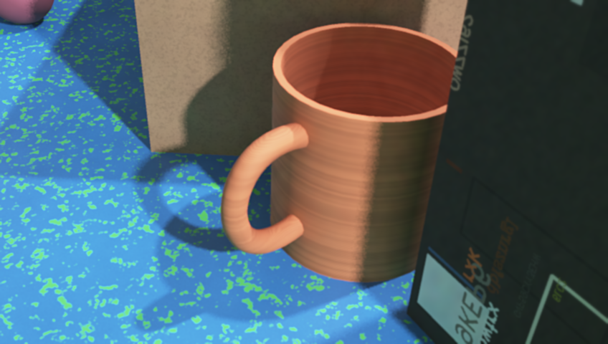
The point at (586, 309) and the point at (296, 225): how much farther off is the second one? ~9.0 centimeters
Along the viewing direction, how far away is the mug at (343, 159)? ~25.8 centimeters
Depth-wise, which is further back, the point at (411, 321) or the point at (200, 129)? The point at (200, 129)
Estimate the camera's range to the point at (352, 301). ~28.6 centimeters
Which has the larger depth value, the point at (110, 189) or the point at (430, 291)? The point at (110, 189)
